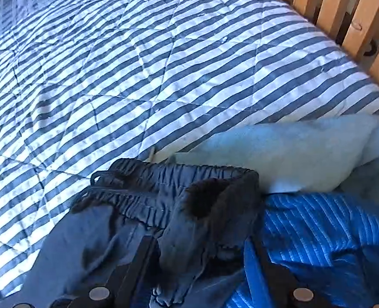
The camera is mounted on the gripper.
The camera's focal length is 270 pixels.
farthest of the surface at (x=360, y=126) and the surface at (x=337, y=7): The surface at (x=337, y=7)
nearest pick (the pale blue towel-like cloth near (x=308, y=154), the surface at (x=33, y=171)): The pale blue towel-like cloth near (x=308, y=154)
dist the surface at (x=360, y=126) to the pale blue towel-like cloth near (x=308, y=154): 5.5 centimetres
